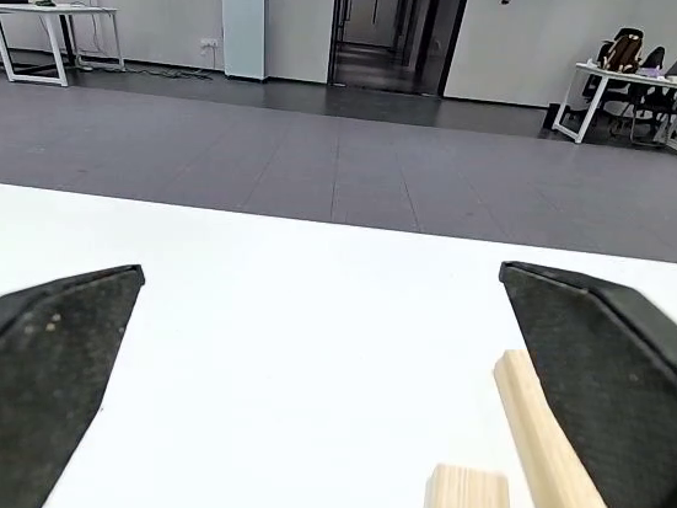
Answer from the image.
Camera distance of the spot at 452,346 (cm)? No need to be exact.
Close to 31 cm.
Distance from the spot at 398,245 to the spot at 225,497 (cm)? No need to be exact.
Straight line: 31 cm.
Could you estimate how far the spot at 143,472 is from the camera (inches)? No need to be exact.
8 in or so.
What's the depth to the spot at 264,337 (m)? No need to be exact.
Its depth is about 0.30 m.
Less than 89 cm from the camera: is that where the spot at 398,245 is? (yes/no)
Yes.
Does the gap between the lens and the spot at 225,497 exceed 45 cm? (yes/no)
No.
